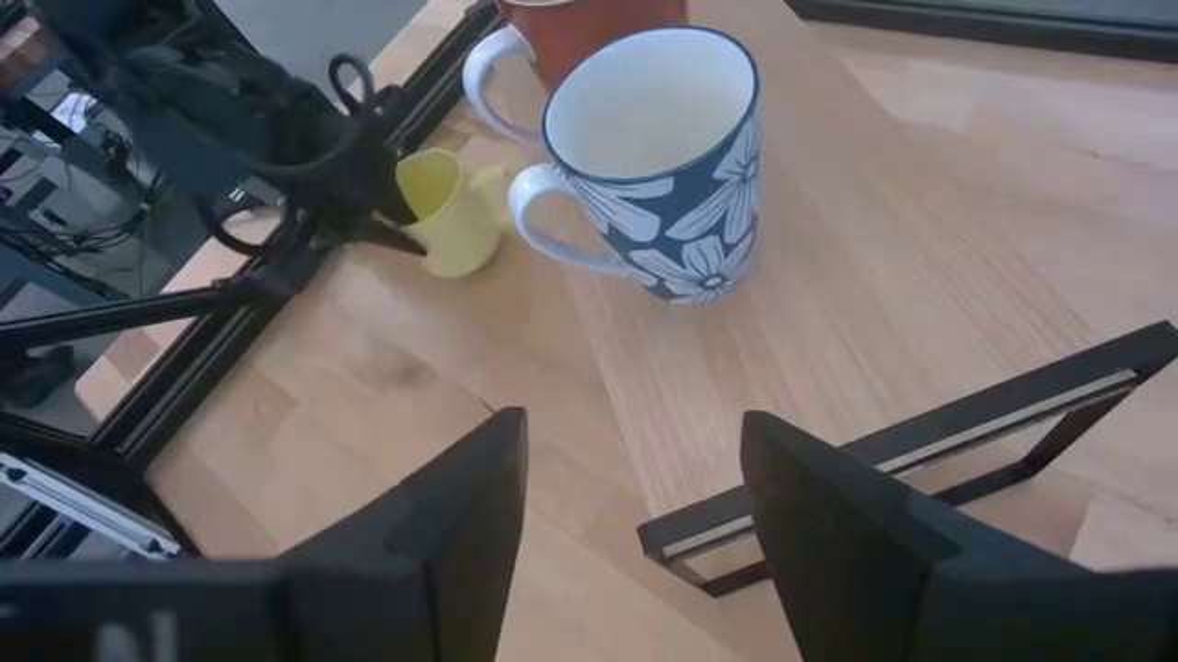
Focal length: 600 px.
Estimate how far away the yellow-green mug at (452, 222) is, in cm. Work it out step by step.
Real size ≈ 11.1 cm
Endpoints: (450, 152), (455, 277)
Apparent size = √((455 − 450)² + (277 − 152)²) = 125 px
Distance from the camera = focal length × real size ÷ apparent size = 600 × 11.1 ÷ 125 = 53.3 cm
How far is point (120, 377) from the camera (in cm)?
65.7
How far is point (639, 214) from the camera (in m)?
0.226
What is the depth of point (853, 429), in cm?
25.0
